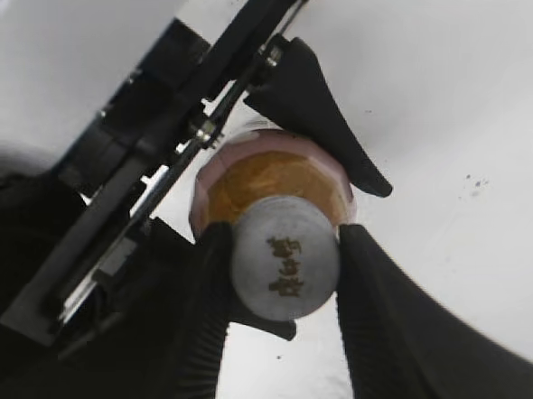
Query: What's the camera's distance to the cap at 285,256 in cm? Just the number.
Result: 10.6
Query: Up-down offset from the TCP line to the cap at 285,256, per the wrist camera in cm? Just the number. Use signs: + is up.
Result: +0.9
